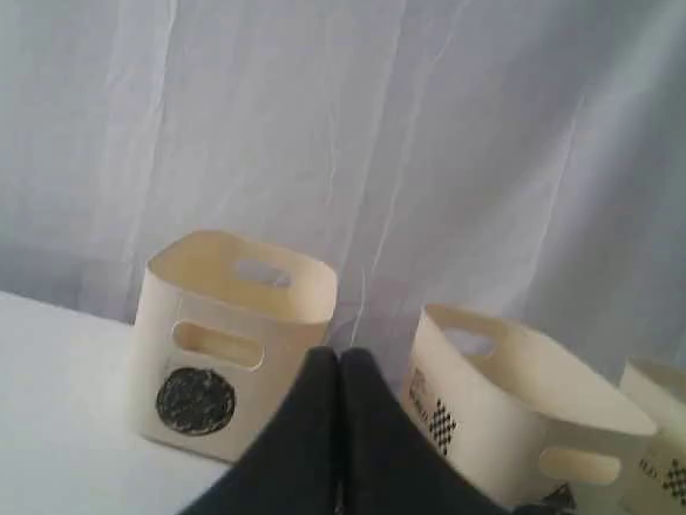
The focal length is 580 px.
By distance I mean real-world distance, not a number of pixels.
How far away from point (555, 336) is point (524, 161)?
251 mm

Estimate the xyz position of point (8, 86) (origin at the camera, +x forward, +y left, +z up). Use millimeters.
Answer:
(718, 421, 216)

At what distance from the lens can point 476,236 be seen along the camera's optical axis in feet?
2.574

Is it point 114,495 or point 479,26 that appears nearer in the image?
point 114,495

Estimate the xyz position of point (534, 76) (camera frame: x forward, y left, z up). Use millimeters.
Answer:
(734, -242, 229)

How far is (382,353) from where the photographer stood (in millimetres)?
822

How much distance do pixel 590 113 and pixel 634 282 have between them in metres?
0.242

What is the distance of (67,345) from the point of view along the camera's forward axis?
64.0 cm

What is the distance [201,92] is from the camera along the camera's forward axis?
72.5cm

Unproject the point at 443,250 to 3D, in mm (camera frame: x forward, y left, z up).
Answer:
(788, -137, 10)

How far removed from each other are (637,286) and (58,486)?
2.408 ft

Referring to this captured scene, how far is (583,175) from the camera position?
30.26 inches

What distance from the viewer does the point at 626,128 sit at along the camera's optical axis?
0.756m

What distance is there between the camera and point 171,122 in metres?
0.733

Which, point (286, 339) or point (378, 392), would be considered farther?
point (286, 339)

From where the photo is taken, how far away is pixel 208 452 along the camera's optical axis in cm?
51.3

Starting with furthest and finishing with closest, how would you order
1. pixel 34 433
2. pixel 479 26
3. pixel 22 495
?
pixel 479 26
pixel 34 433
pixel 22 495

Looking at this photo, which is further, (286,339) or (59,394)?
(59,394)

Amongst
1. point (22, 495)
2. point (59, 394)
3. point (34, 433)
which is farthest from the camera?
point (59, 394)

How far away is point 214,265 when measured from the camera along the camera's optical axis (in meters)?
0.702

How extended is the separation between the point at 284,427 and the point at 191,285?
2.033 ft

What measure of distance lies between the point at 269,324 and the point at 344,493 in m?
0.388

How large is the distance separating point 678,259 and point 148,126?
730 millimetres
